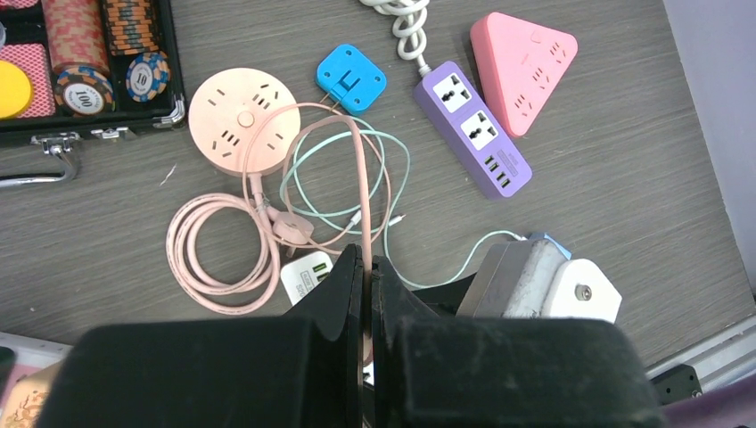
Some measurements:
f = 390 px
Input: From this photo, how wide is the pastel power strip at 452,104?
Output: 5.5 cm
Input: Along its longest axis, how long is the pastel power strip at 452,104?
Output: 15.9 cm
